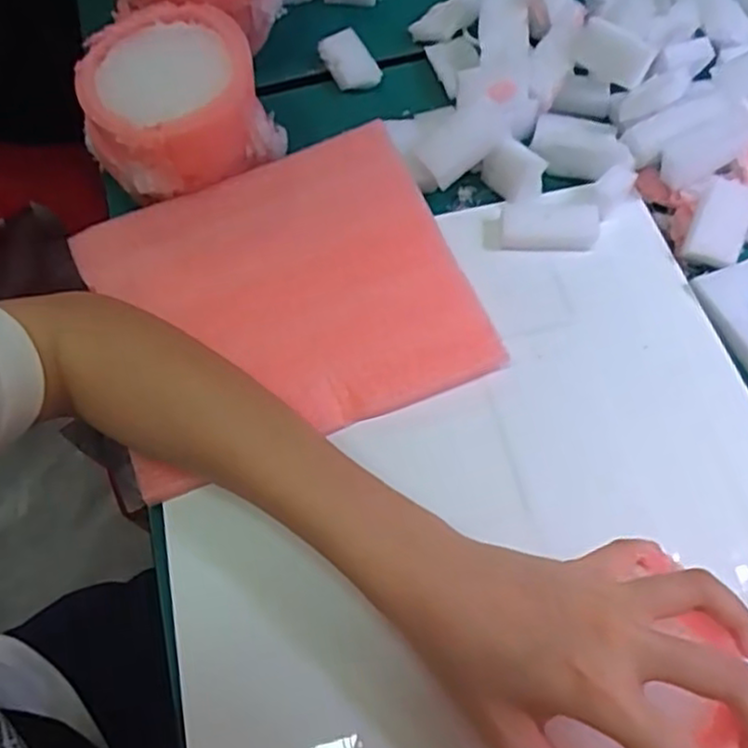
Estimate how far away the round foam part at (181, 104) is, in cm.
41.8
